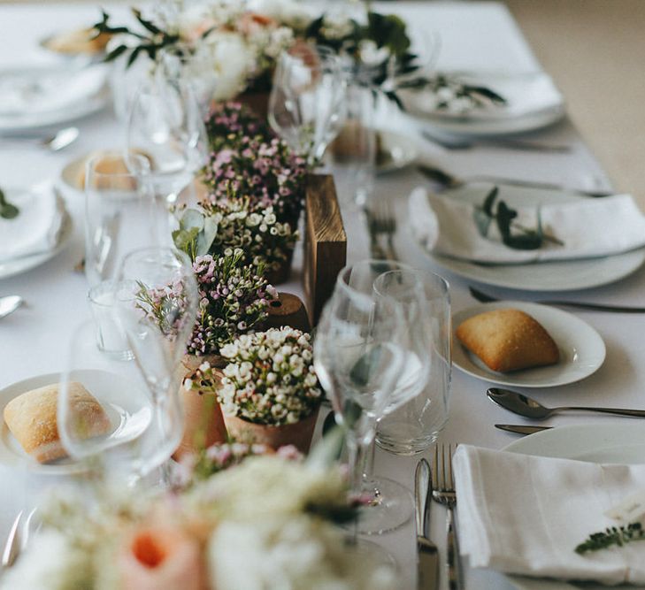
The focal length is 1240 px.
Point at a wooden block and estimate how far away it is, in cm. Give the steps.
Pixel: (322, 243)
Edges: (315, 325), (324, 174)
Apparent size = sqrt((324 - 315)^2 + (325 - 174)^2) = 151 px
Physical size ≈ 14.1 cm
Depth = focal length * physical size / apparent size = 1240 * 14.1 / 151 = 115.8 cm
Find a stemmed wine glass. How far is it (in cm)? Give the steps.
Pixel: (370, 379)
Edges: (359, 263), (380, 531)
Apparent size = sqrt((380 - 359)^2 + (531 - 263)^2) = 269 px
Physical size ≈ 19.7 cm
Depth = focal length * physical size / apparent size = 1240 * 19.7 / 269 = 90.8 cm
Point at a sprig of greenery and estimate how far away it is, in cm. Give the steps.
Pixel: (456, 89)
Edges: (402, 81), (507, 101)
Apparent size = sqrt((507 - 402)^2 + (101 - 81)^2) = 107 px
Physical size ≈ 14.4 cm
Depth = focal length * physical size / apparent size = 1240 * 14.4 / 107 = 166.9 cm
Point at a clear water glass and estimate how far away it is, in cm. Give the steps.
Pixel: (436, 385)
Edges: (415, 454), (426, 272)
Apparent size = sqrt((426 - 415)^2 + (454 - 272)^2) = 182 px
Physical size ≈ 15.2 cm
Depth = focal length * physical size / apparent size = 1240 * 15.2 / 182 = 103.6 cm
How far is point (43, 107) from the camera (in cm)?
162.9
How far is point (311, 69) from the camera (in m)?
1.333
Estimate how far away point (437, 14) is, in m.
2.095
